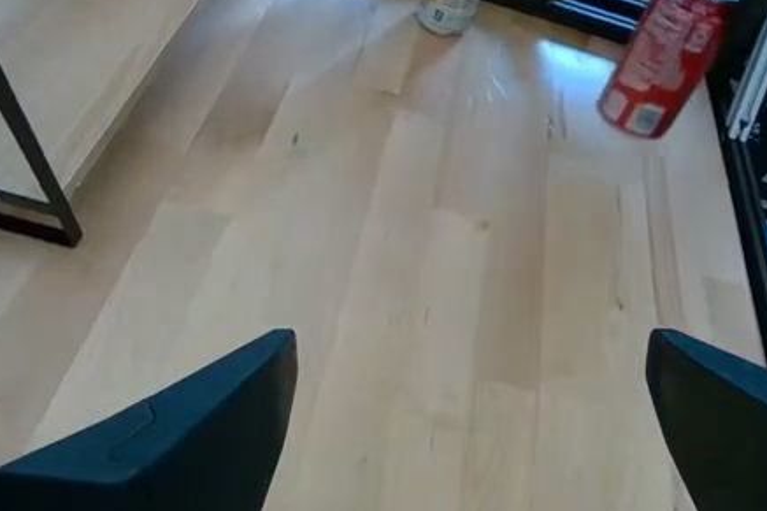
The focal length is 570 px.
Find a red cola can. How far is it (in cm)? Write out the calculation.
Location: (676, 39)
Opposite edges: (634, 35), (704, 72)
Span in the image = sqrt((704 - 634)^2 + (72 - 35)^2) = 79 px
Actual span: about 6.4 cm
Distance from the camera = focal length * actual span / span in the image = 570 * 6.4 / 79 = 46.2 cm
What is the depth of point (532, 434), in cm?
36.1
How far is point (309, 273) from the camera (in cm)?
38.8
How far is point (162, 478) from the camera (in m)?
0.062
